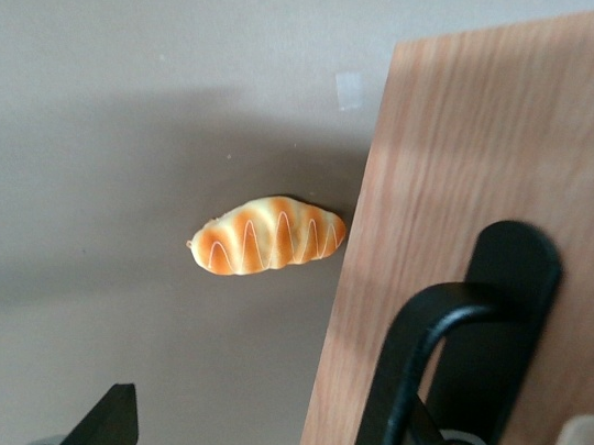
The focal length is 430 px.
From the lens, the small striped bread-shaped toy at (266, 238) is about 34.4 cm away.
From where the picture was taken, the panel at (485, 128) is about 14.5 cm away.
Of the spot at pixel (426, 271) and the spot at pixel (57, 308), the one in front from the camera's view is the spot at pixel (426, 271).
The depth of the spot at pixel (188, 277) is 37.0 cm.
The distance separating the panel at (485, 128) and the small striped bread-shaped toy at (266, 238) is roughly 22.2 cm.
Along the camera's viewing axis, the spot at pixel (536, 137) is 12.9 cm out.
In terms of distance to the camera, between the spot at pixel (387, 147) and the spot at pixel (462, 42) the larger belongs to the spot at pixel (387, 147).
